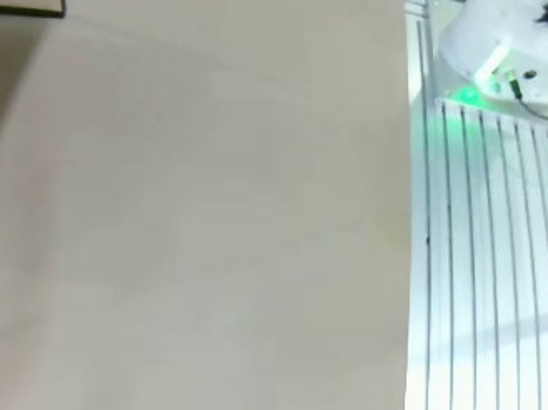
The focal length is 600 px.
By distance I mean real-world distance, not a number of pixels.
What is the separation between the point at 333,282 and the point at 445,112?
448 millimetres

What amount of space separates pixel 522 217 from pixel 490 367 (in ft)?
0.761

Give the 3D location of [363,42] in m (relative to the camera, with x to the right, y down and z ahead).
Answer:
(0.107, -0.193, 0.696)

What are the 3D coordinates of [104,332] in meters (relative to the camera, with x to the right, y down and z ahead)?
(-0.137, 0.102, 0.469)

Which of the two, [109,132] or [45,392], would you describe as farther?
[109,132]

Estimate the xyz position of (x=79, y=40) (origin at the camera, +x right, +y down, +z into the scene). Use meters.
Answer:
(-0.210, -0.184, 0.625)

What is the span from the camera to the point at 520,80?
2.845 feet

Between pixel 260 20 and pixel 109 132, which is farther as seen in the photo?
pixel 260 20

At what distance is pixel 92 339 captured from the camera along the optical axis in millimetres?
465

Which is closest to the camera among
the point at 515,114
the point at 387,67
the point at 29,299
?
the point at 29,299

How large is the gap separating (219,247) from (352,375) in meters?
0.159

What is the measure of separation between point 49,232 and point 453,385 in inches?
18.33

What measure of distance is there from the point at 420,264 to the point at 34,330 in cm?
46.4

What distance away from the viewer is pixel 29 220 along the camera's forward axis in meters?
0.508

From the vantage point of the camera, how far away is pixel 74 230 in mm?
511

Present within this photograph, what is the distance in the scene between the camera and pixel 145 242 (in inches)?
20.35

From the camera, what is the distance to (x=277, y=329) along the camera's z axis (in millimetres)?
497

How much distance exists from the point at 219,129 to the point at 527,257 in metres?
0.449

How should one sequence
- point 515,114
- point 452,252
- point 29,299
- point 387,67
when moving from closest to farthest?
1. point 29,299
2. point 387,67
3. point 452,252
4. point 515,114

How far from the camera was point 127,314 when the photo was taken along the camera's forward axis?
18.93 inches

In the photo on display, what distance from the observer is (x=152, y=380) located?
0.456m

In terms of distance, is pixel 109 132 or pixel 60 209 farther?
pixel 109 132

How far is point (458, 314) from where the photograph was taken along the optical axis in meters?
0.700
